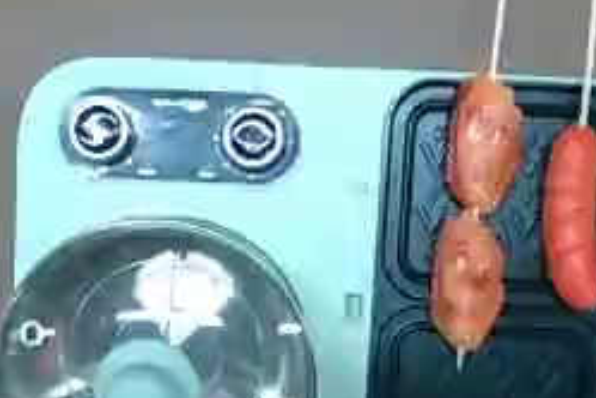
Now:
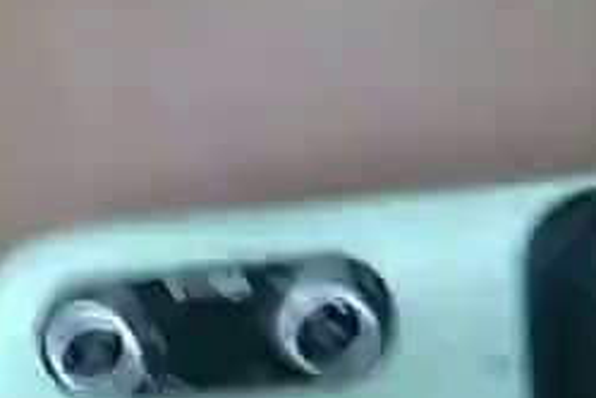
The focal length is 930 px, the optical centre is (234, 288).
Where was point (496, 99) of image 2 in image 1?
[392, 35]
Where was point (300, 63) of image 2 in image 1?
out of view
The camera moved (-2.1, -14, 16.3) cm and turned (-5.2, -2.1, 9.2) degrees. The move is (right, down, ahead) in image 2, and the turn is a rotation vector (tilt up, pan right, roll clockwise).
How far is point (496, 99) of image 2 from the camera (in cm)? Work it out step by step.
In image 1: (392, 35)
Lens distortion: small
With the camera's turn undone = (392, 35) rotated by (5.2, 2.1, -9.2) degrees = (381, -86)
Parallax in y = -86 − 99 = -185 px
Pixels from centre = -86 − 288 = -374 px
Depth = (focal length × move down − pixels from centre × move ahead) ÷ parallax = (930 × (-14) − (-374) × 16.3) ÷ (-185) = (-13020 − (-6096.2)) ÷ (-185) = -6923.8 ÷ (-185) = 37.4 cm
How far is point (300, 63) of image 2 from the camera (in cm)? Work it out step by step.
In image 1: out of view, so can't triangulate
Depth ≈ 37.9 cm
